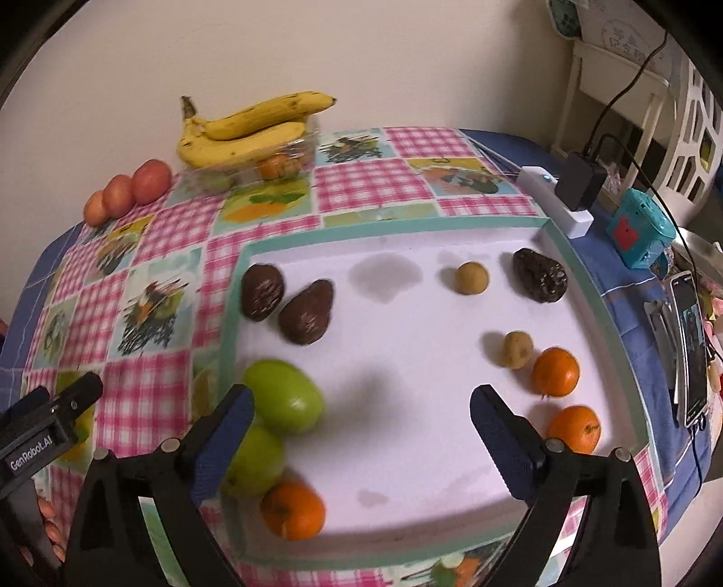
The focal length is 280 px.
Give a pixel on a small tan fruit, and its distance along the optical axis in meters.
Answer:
(518, 349), 0.155 meters

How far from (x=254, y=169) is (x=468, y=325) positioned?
287 mm

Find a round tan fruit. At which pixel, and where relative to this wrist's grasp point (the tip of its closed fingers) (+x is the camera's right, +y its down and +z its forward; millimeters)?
(471, 278), offset (80, -59, 60)

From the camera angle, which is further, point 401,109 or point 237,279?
point 401,109

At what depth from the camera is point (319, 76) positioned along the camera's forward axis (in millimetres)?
307

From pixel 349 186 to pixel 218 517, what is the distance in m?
0.32

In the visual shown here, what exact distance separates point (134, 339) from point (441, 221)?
29.7cm

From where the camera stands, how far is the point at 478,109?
37.1 cm

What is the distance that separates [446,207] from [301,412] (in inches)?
8.93

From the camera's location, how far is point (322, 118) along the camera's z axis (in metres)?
0.37

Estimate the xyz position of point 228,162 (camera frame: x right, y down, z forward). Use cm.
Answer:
(-14.9, -16.7, 25.6)

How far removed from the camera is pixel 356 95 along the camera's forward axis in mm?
343

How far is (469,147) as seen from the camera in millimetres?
350

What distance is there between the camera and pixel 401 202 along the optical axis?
10.20 inches

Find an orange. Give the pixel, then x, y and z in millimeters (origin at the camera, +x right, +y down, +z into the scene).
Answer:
(294, 508), at (-32, 97, 107)

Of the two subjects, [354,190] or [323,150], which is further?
[323,150]

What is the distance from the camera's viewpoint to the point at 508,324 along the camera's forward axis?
0.609 ft

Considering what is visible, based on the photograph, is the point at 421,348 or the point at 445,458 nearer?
the point at 445,458

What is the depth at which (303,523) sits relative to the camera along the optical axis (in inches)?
4.09

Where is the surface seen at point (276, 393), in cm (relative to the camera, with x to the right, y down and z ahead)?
(-4.3, 4.3, 13.5)
